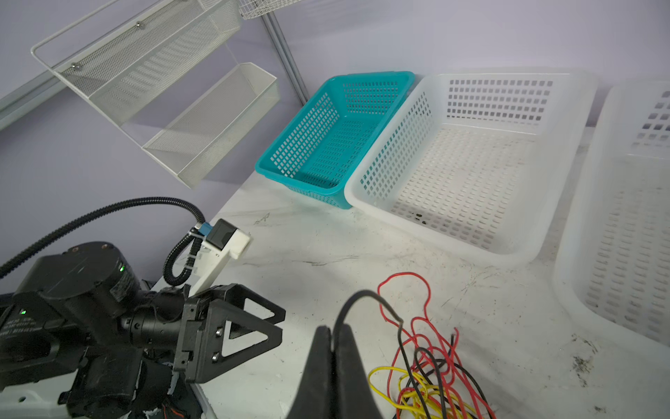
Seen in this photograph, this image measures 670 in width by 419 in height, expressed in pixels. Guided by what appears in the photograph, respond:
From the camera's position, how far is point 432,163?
1.601 ft

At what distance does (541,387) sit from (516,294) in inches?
3.79

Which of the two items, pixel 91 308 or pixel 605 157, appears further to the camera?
pixel 605 157

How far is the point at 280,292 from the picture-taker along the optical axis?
455 mm

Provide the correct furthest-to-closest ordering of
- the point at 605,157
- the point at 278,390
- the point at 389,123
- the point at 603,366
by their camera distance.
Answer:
1. the point at 389,123
2. the point at 278,390
3. the point at 605,157
4. the point at 603,366

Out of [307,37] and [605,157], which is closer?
[605,157]

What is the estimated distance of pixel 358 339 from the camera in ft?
1.173

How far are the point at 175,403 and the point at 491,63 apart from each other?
0.807 m

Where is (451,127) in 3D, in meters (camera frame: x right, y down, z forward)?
(0.267, -0.156, 0.524)

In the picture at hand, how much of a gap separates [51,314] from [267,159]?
16.55 inches

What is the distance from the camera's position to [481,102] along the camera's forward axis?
468 millimetres

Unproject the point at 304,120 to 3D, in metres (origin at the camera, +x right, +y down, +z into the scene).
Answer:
(-0.070, -0.203, 0.624)

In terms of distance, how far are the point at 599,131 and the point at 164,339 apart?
0.548 metres

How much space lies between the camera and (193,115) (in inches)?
23.18

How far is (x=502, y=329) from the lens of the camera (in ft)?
0.993

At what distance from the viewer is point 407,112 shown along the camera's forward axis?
0.467m

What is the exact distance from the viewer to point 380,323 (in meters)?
0.359
